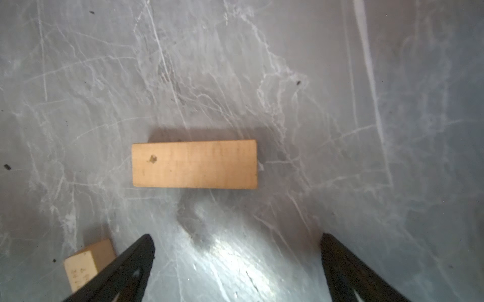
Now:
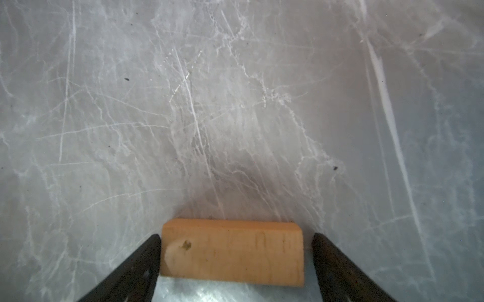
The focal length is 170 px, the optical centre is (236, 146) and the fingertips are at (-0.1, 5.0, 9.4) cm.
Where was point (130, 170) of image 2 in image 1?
[106, 102]
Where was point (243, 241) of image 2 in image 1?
[201, 152]
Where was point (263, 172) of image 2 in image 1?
[226, 93]
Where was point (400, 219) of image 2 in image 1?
[362, 129]
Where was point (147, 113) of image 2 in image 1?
[114, 46]
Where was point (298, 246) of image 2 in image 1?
[252, 154]
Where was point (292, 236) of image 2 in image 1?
[246, 145]
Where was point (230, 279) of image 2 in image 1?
[191, 185]
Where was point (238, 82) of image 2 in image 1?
[199, 1]
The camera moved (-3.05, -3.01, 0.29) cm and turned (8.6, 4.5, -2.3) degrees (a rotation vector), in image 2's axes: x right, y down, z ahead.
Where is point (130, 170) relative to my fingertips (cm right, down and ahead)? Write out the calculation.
Match in image 1: (106, 102)
Lens distortion: small, but non-square pixels can throw off triangulation
Estimated depth ≈ 11.4 cm
Right of the camera = (x − centre x) × depth ÷ focal length = (130 − 236) × 11.4 ÷ 170 = -7.1 cm
Down from the camera = (y − centre y) × depth ÷ focal length = (170 − 146) × 11.4 ÷ 170 = 1.6 cm
Offset = (right, down, depth) − fingertips = (-7.1, 1.6, 11.4) − (-0.1, 5.0, 9.4) = (-7.0, -3.4, 2.0) cm
Would the fingertips close on that exact spot? no
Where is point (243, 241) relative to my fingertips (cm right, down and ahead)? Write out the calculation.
Match in image 1: (201, 152)
Lens distortion: small
Corrected for the turn = (201, 152) rotated by (-8.6, -4.5, 2.3) degrees = (185, 177)
Parallax in y = 177 − 241 = -64 px
Pixels from centre = 177 − 146 = 31 px
Depth = (focal length × move down − pixels from centre × move ahead) ÷ parallax = (170 × (-3.01) − 31 × 0.29) ÷ (-64) = (-511.7 − 8.99) ÷ (-64) = -520.69 ÷ (-64) = 8.1 cm
Right of the camera ≈ 0.3 cm
Down from the camera ≈ 4.3 cm
Offset = (right, down, depth) − fingertips = (0.3, 4.3, 8.1) − (-0.1, 5.0, 9.4) = (0.4, -0.7, -1.3) cm
Would the fingertips close on that exact spot? maybe
